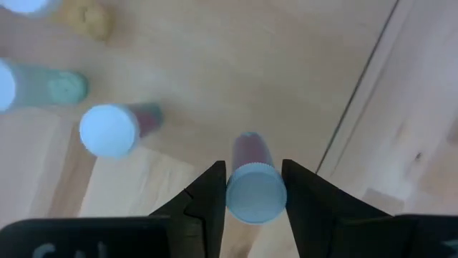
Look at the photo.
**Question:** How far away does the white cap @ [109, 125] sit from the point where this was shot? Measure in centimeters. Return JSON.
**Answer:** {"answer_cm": 11.0}

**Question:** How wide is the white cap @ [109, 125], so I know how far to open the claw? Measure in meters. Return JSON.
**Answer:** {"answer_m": 0.027}

